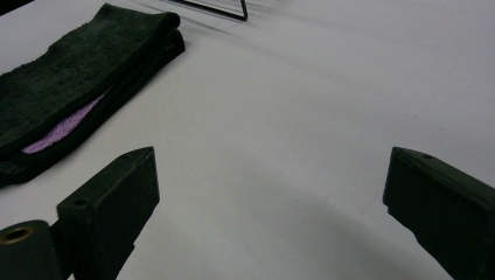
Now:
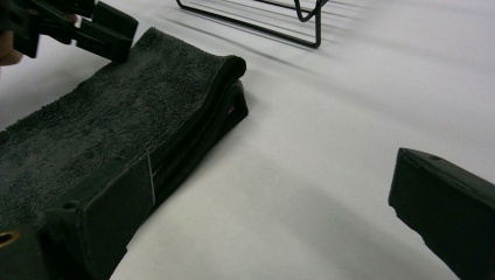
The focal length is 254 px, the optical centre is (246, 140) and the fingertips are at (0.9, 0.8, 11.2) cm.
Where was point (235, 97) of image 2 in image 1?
[174, 38]
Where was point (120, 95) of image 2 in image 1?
[83, 47]
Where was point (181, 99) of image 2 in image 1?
[129, 41]
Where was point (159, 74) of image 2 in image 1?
[113, 31]
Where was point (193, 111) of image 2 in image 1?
[139, 46]
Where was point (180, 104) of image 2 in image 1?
[128, 44]
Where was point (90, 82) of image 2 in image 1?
[58, 42]
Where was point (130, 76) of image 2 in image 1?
[91, 35]
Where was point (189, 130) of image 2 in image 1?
[137, 56]
